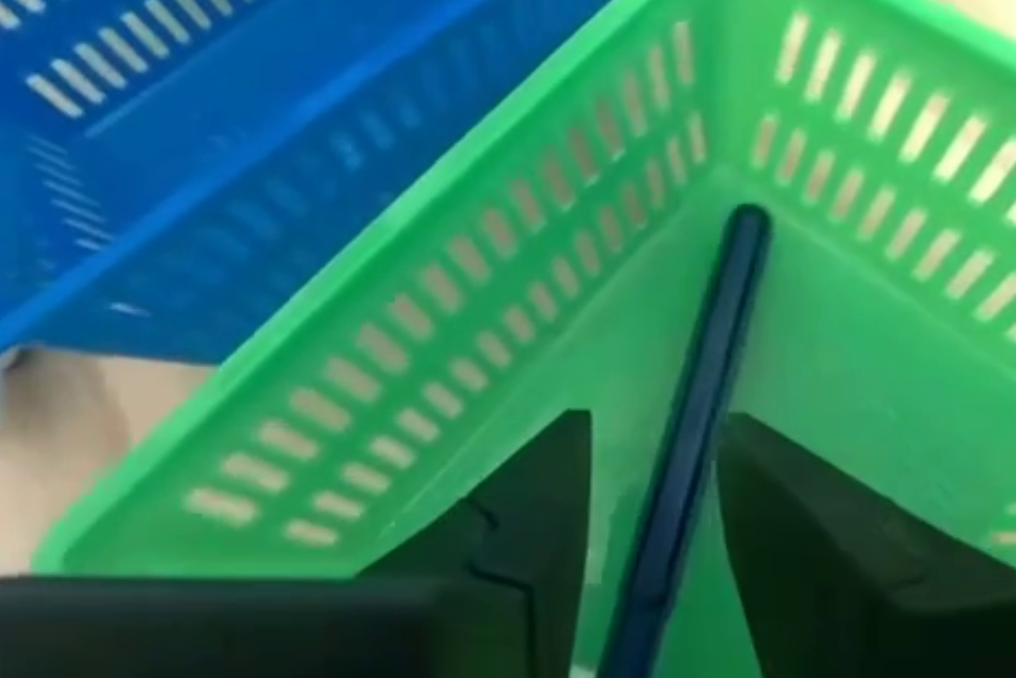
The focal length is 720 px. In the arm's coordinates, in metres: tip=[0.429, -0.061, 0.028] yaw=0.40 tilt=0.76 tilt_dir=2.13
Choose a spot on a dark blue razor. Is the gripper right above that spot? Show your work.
Dark blue razor: pixel (687, 391)
Where the gripper would land: (679, 470)
Error right in the picture ≈ 0.003 m
Error up in the picture ≈ 0.016 m
Picture right, in the arm's axes = (cos(yaw), sin(yaw)) = (cos(0.40), sin(0.40)) = (0.921, 0.389)
Picture up, in the arm's axes = (-sin(yaw), cos(yaw)) = (-0.389, 0.921)
Move = error right × picture right + error up × picture up = 0.003 × (0.921, 0.389) + 0.016 × (-0.389, 0.921) = (-0.003, 0.016) m
New position = tip + move = (0.429, -0.061) + (-0.003, 0.016) = (0.426, -0.045) m
Distance to move = √((-0.003)² + 0.016²) = 0.016 m
Lined up (within 0.02 m)? 0.016 < 0.02, so yes
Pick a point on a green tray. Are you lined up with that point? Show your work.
Green tray: pixel (935, 202)
Where the gripper would land: (679, 470)
Error right in the picture ≈ 0.050 m
Error up in the picture ≈ 0.047 m
Picture right, in the arm's axes = (cos(yaw), sin(yaw)) = (cos(0.40), sin(0.40)) = (0.921, 0.389)
Picture up, in the arm's axes = (-sin(yaw), cos(yaw)) = (-0.389, 0.921)
Move = error right × picture right + error up × picture up = 0.050 × (0.921, 0.389) + 0.047 × (-0.389, 0.921) = (0.028, 0.063) m
New position = tip + move = (0.429, -0.061) + (0.028, 0.063) = (0.457, 0.002) m
Distance to move = √(0.028² + 0.063²) = 0.069 m
Lined up (within 0.02 m)? 0.069 ≥ 0.02, so no
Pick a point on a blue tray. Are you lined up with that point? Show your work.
Blue tray: pixel (233, 115)
Where the gripper would land: (679, 470)
Error right in the picture ≈ -0.117 m
Error up in the picture ≈ 0.099 m
Picture right, in the arm's axes = (cos(yaw), sin(yaw)) = (cos(0.40), sin(0.40)) = (0.921, 0.389)
Picture up, in the arm's axes = (-sin(yaw), cos(yaw)) = (-0.389, 0.921)
Move = error right × picture right + error up × picture up = -0.117 × (0.921, 0.389) + 0.099 × (-0.389, 0.921) = (-0.146, 0.046) m
New position = tip + move = (0.429, -0.061) + (-0.146, 0.046) = (0.283, -0.015) m
Distance to move = √((-0.146)² + 0.046²) = 0.153 m
Lined up (within 0.02 m)? 0.153 ≥ 0.02, so no
